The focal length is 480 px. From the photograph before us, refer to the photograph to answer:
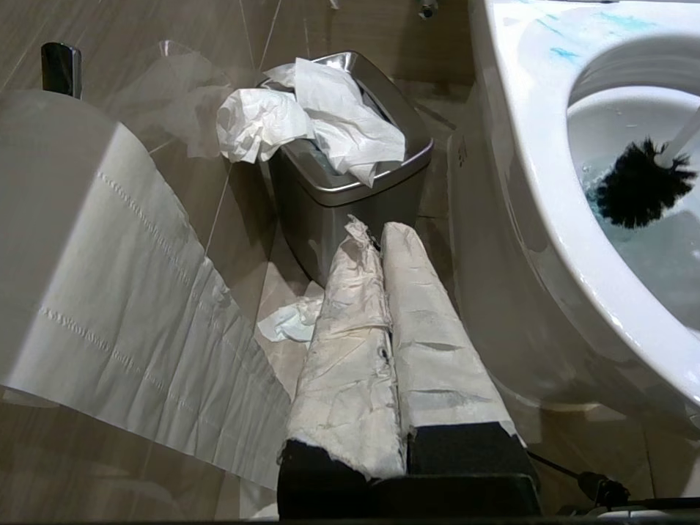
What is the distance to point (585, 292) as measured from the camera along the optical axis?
1.196 feet

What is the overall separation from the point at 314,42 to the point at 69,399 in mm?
1022

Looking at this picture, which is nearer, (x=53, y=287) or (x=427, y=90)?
(x=53, y=287)

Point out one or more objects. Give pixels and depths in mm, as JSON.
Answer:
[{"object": "toilet paper roll", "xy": [9, 240], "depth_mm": 145}]

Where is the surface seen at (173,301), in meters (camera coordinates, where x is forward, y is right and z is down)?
(0.231, -0.086, 0.019)

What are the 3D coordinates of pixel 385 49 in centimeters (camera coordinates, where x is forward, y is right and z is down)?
(102.6, 7.6, -45.3)

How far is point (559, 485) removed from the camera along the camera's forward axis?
68.1 centimetres

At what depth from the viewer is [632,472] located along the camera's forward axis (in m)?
0.688

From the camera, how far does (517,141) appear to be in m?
0.443

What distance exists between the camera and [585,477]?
60.1 centimetres

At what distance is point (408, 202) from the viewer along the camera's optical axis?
639 millimetres

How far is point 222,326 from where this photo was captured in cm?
30.3

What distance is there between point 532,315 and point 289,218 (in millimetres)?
349

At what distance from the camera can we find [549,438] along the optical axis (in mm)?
712

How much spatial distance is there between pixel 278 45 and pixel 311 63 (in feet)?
0.632

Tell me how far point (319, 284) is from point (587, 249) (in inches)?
19.62

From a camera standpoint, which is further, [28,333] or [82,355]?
[82,355]

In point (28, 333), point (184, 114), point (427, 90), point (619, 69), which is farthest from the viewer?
point (427, 90)
